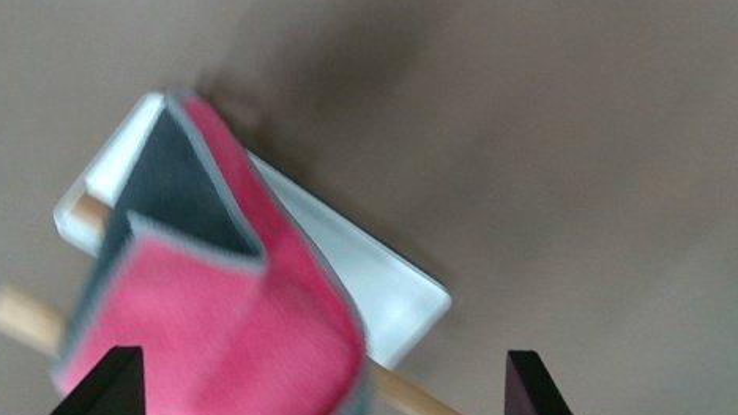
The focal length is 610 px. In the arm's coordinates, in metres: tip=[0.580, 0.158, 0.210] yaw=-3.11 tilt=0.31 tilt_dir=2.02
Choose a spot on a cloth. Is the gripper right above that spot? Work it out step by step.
Cloth: at (216, 335)
Where the gripper would land: (301, 101)
Error right in the image ≈ -0.044 m
Error up in the image ≈ -0.057 m
Image right, in the arm's axes = (cos(yaw), sin(yaw)) = (cos(-3.11), sin(-3.11)) = (-1.000, -0.032)
Image up, in the arm's axes = (-sin(yaw), cos(yaw)) = (0.032, -1.000)
Move = error right * image right + error up * image up = -0.044 * (-1.000, -0.032) + (-0.057) * (0.032, -1.000) = (0.042, 0.058) m
Goal = tip + move = (0.580, 0.158) + (0.042, 0.058) = (0.622, 0.216) m
Distance to move = sqrt(0.042^2 + 0.058^2) = 0.072 m
Lined up (within 0.02 m)? 0.072 >= 0.02, so no
